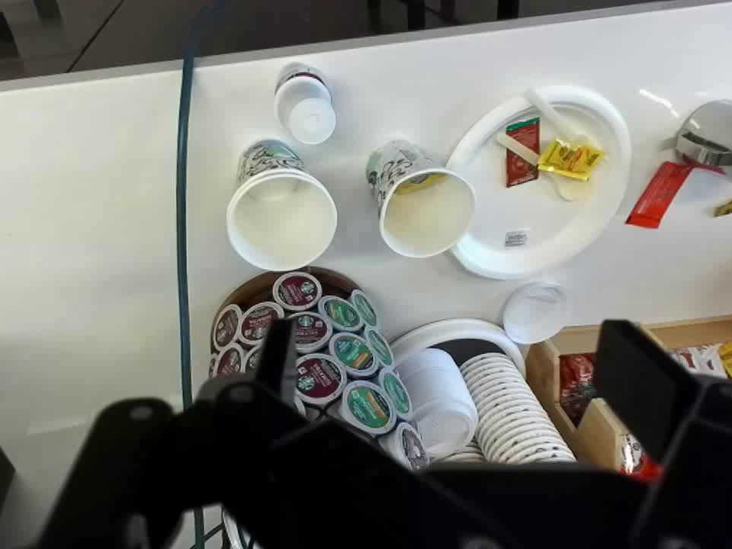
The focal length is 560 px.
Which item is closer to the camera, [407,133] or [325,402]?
[325,402]

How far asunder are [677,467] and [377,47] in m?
0.482

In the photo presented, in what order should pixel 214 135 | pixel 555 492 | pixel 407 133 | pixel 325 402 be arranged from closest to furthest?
pixel 555 492
pixel 325 402
pixel 214 135
pixel 407 133

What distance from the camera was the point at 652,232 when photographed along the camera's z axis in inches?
28.30

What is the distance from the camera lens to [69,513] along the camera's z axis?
8.1 cm

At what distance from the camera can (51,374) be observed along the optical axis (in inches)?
24.71

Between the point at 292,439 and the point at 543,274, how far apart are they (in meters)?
0.669

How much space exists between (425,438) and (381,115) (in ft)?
1.215

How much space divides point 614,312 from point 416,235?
40.1 centimetres

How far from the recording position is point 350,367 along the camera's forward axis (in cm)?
50.3

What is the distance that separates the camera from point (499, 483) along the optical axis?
0.306 feet

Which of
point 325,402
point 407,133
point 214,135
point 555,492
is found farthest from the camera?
point 407,133

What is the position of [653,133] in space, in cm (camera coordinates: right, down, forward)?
(31.6, -15.5, 63.3)

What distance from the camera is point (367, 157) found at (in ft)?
1.866

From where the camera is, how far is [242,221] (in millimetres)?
476

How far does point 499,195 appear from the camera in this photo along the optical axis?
2.080ft

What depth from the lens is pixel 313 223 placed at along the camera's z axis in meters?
0.493

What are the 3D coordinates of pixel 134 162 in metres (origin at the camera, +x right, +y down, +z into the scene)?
(-0.218, -0.106, 0.515)

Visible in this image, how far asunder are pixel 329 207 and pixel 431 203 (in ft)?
0.447

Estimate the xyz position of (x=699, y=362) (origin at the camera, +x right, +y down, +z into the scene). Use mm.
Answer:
(452, 120, 785)

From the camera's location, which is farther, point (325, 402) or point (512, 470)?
point (325, 402)

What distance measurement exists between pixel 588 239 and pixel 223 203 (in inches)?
16.82

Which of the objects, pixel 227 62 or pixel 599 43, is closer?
pixel 227 62
